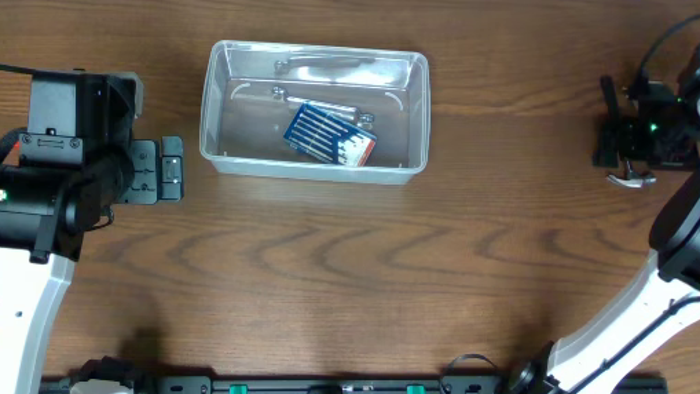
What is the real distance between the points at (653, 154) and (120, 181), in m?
0.692
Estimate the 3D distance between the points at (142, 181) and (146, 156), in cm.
2.5
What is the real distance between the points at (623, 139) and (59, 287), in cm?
74.4
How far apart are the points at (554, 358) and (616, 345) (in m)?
0.083
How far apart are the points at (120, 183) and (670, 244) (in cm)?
48.4
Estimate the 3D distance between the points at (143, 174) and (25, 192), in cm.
18.2
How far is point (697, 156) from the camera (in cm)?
83.8
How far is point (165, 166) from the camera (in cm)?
63.3
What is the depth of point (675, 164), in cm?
84.2
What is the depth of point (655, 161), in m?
0.841
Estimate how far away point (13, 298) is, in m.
0.416
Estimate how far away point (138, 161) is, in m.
0.613
